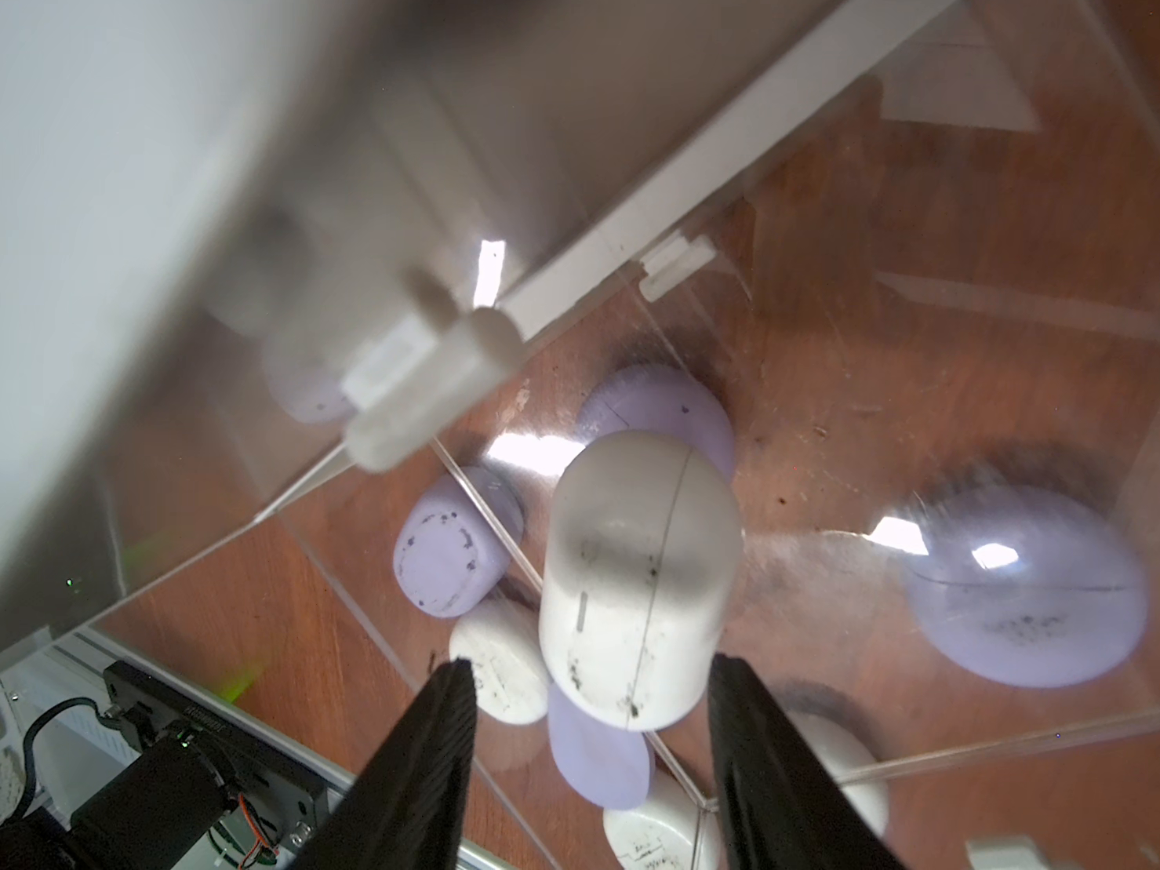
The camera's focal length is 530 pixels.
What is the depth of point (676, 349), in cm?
16.2
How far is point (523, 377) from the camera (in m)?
0.182
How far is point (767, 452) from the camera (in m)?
0.161
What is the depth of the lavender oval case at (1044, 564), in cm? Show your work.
Actual span ≈ 4.8 cm
Opposite edges: (976, 674), (1082, 505)
Span in the image = √((1082 − 976)² + (674 − 505)²) = 199 px
Distance = focal length × actual span / span in the image = 530 × 4.8 / 199 = 12.8 cm
